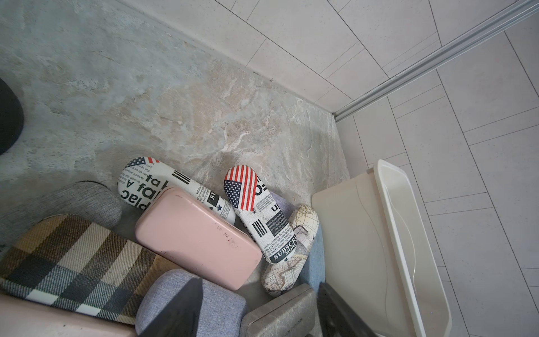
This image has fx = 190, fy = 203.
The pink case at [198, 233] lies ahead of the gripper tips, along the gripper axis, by 0.112 m.
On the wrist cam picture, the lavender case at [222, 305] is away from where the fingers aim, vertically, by 0.130 m down.
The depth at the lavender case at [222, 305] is 0.213 m.
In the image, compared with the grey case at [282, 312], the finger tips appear higher.
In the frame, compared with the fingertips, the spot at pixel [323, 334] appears lower.
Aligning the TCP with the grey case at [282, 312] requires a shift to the right.
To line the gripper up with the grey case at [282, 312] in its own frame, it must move 0.195 m down.
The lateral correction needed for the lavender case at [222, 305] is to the left.
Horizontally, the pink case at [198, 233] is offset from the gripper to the left.
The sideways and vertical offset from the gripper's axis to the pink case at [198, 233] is 0.077 m left and 0.072 m down.
